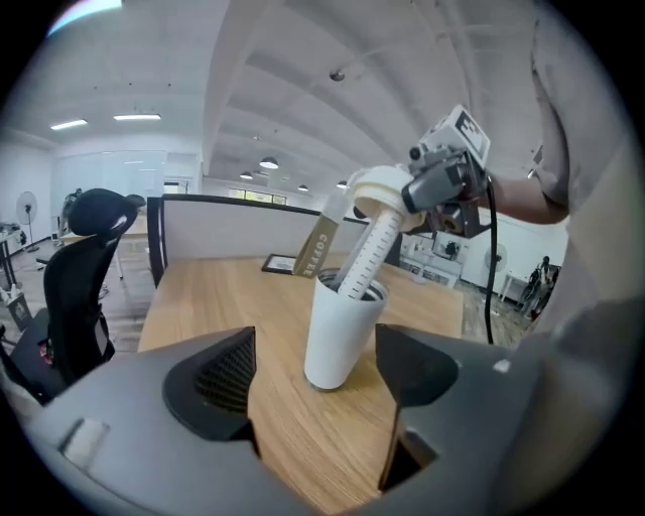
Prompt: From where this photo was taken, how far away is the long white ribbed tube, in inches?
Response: 5

